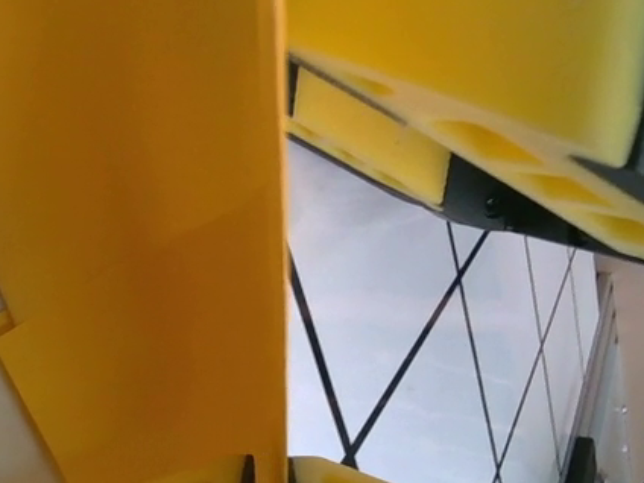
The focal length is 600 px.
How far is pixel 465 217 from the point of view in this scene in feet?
0.455

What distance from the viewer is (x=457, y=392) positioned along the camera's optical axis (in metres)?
0.235

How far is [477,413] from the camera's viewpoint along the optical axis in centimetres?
25.5

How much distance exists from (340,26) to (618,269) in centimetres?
61.1

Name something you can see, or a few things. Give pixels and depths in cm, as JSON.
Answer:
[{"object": "sheet", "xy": [128, 201], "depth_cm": 8.9}]

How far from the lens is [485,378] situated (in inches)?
10.42

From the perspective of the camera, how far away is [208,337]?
0.312 ft

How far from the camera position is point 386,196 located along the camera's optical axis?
18.7cm

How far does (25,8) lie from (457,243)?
190 mm

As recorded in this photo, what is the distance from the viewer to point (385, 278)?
18.4 centimetres

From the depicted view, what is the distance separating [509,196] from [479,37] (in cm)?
8.7

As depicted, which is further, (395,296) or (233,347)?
(395,296)

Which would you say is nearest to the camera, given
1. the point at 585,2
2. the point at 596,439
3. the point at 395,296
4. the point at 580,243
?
the point at 585,2

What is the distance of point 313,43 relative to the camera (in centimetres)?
6.5

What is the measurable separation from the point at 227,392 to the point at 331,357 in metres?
0.064

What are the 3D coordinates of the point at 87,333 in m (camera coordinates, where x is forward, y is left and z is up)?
(0.088, 0.036, -0.014)

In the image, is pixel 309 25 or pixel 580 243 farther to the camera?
pixel 580 243

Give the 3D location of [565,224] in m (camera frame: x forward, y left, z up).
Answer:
(0.130, -0.050, 0.003)
